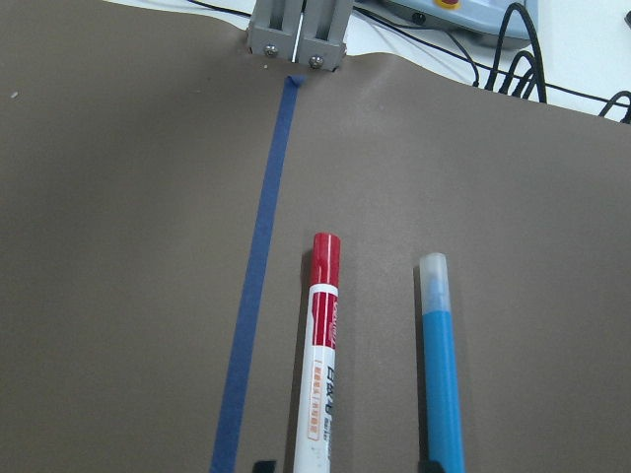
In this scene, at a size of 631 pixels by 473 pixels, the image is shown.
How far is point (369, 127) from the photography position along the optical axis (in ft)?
1.06

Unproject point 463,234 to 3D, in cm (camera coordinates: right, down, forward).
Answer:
(9.4, -0.3, 29.1)

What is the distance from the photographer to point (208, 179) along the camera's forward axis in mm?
272

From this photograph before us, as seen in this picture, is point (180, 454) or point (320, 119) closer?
point (180, 454)

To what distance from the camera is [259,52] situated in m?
0.33

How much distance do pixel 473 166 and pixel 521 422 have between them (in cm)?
17.3

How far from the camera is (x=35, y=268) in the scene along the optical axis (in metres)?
0.22

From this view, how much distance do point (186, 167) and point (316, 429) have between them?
0.17m

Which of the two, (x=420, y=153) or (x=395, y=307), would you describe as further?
(x=420, y=153)

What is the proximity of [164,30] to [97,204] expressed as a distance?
158 mm

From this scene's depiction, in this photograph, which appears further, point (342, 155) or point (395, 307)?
point (342, 155)

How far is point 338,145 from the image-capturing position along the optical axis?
30.9 centimetres

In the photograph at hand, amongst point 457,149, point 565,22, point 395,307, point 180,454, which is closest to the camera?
point 180,454

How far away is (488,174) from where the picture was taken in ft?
1.06

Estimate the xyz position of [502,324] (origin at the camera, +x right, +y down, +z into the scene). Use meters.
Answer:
(0.106, 0.049, 0.261)

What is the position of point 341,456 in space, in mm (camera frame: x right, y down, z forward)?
(12, 99, 206)

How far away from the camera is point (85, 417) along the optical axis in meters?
0.19

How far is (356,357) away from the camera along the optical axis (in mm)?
232

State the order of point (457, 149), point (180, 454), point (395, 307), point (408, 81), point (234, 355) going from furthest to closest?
point (408, 81)
point (457, 149)
point (395, 307)
point (234, 355)
point (180, 454)

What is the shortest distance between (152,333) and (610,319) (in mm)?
265

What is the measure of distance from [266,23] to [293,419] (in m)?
0.25

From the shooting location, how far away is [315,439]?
0.651ft

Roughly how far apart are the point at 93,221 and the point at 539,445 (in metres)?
0.26
